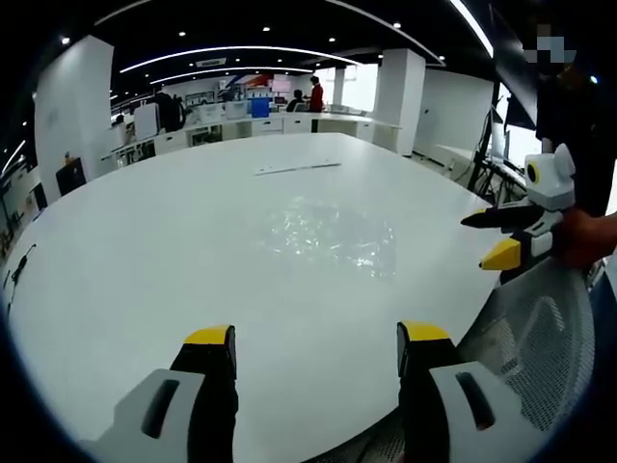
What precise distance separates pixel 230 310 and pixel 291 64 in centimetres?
738.2

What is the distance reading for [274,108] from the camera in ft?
13.21

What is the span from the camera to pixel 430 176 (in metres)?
0.69

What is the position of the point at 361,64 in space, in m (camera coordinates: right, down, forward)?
(1.287, -4.496, 3.999)

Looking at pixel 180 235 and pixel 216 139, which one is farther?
pixel 216 139

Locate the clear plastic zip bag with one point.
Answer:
(333,231)

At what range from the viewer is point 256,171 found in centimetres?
56.4

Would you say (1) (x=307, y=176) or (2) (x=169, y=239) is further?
(1) (x=307, y=176)

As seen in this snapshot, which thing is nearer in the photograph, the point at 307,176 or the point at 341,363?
the point at 341,363

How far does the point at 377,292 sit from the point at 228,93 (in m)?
5.79

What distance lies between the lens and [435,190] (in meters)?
0.56

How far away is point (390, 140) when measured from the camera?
347.8cm

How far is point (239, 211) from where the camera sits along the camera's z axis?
380 millimetres

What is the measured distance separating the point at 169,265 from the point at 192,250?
4.7cm

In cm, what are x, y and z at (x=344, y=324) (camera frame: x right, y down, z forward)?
(3.5, 10.4, 20.8)

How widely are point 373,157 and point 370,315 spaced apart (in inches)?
28.37

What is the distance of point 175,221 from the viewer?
34.1 cm

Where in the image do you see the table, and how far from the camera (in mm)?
[145, 251], 264 mm

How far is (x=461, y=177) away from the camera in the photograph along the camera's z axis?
1.80 metres
